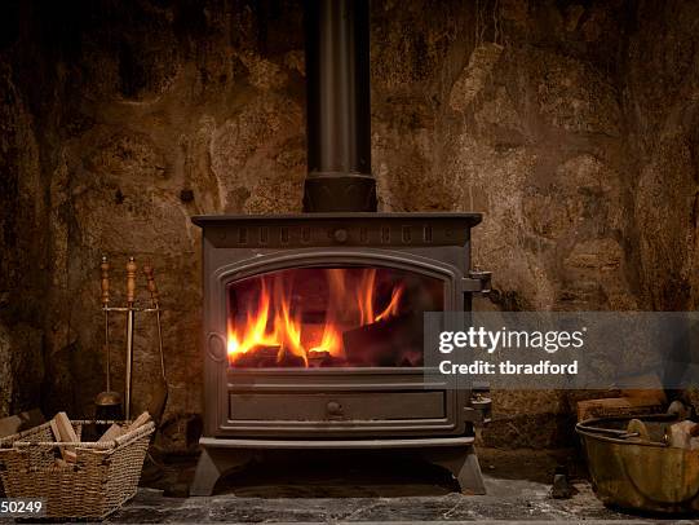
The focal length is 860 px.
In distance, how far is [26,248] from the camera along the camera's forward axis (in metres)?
2.99

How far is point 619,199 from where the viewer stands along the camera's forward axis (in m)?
3.23

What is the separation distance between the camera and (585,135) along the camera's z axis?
3237mm

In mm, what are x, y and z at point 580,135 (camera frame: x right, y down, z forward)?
(872, -480, 3235)

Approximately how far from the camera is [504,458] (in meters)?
3.04

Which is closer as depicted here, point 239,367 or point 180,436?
point 239,367

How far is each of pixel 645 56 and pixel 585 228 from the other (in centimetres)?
66

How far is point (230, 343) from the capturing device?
8.52 feet

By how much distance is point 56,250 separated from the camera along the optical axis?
320 centimetres

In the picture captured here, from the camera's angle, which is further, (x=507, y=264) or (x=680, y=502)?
(x=507, y=264)

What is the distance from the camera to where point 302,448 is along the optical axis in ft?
8.26

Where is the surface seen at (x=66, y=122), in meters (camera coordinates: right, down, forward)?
(-1.06, -0.53, 3.23)

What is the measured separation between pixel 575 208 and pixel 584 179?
0.12 metres

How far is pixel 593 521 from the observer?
2244mm

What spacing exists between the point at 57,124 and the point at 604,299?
7.03 feet

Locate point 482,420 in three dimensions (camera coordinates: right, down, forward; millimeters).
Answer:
(401, 476, 2582)

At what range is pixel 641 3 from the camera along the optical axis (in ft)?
10.3

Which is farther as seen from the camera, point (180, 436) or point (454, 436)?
point (180, 436)

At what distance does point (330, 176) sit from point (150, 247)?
33.2 inches

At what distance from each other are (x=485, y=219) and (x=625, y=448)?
3.78 ft

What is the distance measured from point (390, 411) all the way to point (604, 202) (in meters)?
1.27
